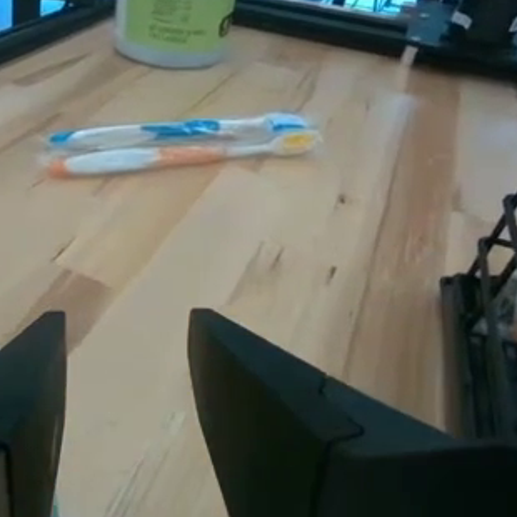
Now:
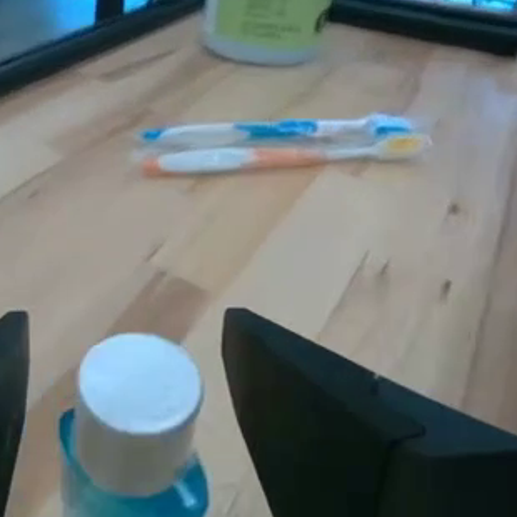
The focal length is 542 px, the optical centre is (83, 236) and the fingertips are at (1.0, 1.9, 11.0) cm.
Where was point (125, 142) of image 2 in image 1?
[35, 145]
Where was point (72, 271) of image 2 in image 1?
out of view
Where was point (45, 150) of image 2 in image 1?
out of view
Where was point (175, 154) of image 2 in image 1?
[83, 155]
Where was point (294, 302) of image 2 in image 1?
[193, 294]
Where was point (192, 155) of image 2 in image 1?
[99, 157]
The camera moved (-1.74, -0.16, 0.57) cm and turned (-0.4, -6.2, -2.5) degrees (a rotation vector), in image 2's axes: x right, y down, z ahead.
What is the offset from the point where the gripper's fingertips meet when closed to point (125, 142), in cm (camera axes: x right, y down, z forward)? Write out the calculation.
Match in image 1: (35, 145)
Lens distortion: small
Without the rotation = (35, 145) rotated by (0.4, 6.2, 2.5) degrees = (98, 141)
Shift in x = 98 - 125 = -27 px
Pixels from centre = 98 - 83 = 15 px
Depth = (focal length * move right - pixels from centre * move ahead) / shift = (542 * (-1.74) - 15 * 0.57) / (-27) = (-943.08 - 8.55) / (-27) = -951.63 / (-27) = 35.2 cm
Right of the camera = (x - centre x) * depth / focal length = (125 - 83) * 35.2 / 542 = 2.7 cm
Down from the camera = (y - centre y) * depth / focal length = (142 - 236) * 35.2 / 542 = -6.1 cm
From the fingertips = (right, down, depth) - fingertips = (2.7, -6.1, 35.2) - (1.0, 1.9, 11.0) = (1.7, -8.0, 24.2) cm
If I closed now, would that point be between the fingertips? no
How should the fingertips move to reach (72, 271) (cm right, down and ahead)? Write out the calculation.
Match in image 1: out of view, so can't triangulate
Depth ≈ 25.4 cm
Right of the camera = (x - centre x) * depth / focal length = (72 - 83) * 25.4 / 542 = -0.5 cm
Down from the camera = (y - centre y) * depth / focal length = (271 - 236) * 25.4 / 542 = 1.6 cm
From the fingertips = (right, down, depth) - fingertips = (-0.5, 1.6, 25.4) - (1.0, 1.9, 11.0) = (-1.5, -0.3, 14.4) cm
If I closed now, would that point be between the fingertips? no
